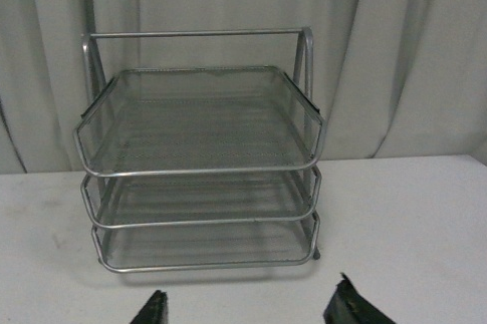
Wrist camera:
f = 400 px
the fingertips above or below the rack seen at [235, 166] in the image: Below.
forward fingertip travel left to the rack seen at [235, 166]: 30.2 centimeters.
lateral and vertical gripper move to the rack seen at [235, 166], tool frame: 2.8 centimeters right, 10.2 centimeters down.
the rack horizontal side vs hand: Right.
